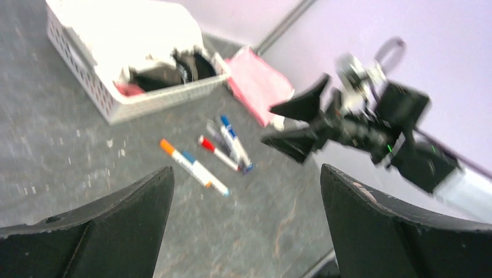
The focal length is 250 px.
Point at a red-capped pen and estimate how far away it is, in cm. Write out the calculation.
Position in the image: (203, 141)
Endpoints: (199, 138), (239, 169)
Apparent span = √((239 − 199)² + (169 − 138)²) = 51 px
Physical span ≈ 11.4 cm
Distance = focal length × physical span ÷ apparent span = 250 × 11.4 ÷ 51 = 55.9 cm
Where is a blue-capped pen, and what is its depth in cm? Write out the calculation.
Position in the image: (236, 143)
Endpoints: (222, 115), (250, 170)
Apparent span = √((250 − 222)² + (170 − 115)²) = 62 px
Physical span ≈ 14.8 cm
Distance = focal length × physical span ÷ apparent span = 250 × 14.8 ÷ 62 = 59.7 cm
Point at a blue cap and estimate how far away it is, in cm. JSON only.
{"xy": [187, 154], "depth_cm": 49.1}
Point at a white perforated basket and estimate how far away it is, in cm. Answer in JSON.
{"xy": [120, 108], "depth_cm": 38.5}
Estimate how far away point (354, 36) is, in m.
0.76
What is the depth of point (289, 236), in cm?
57.0
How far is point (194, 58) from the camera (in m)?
0.55
